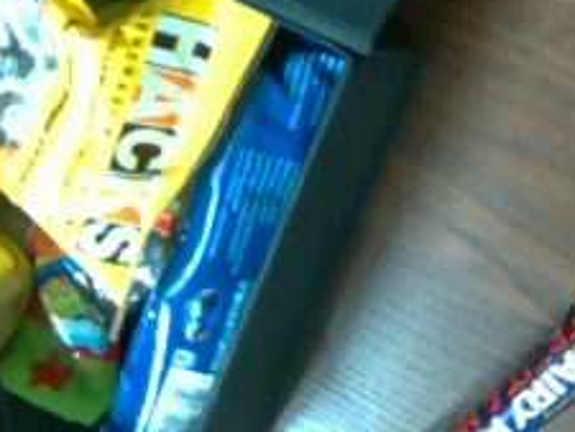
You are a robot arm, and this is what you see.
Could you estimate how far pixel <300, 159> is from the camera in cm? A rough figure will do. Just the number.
27

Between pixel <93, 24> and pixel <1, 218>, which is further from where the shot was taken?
pixel <1, 218>

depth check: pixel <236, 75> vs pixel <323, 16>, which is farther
pixel <236, 75>

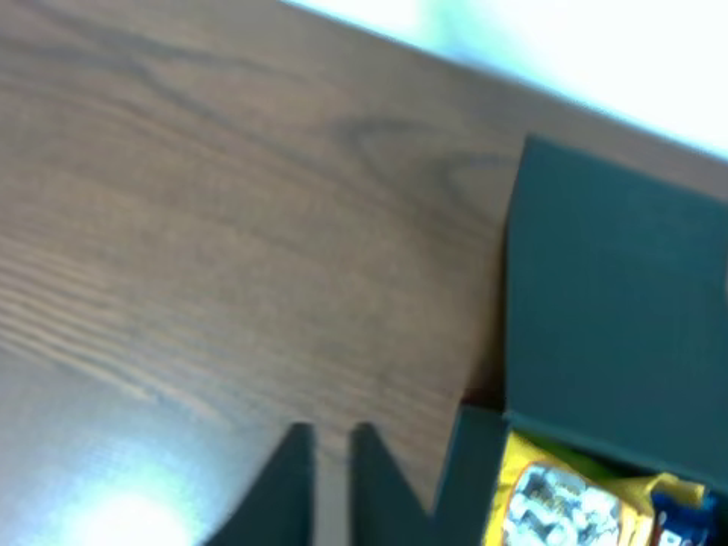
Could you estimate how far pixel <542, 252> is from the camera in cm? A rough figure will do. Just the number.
41

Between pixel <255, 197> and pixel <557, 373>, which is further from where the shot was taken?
pixel <255, 197>

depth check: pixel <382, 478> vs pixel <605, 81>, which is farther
pixel <605, 81>

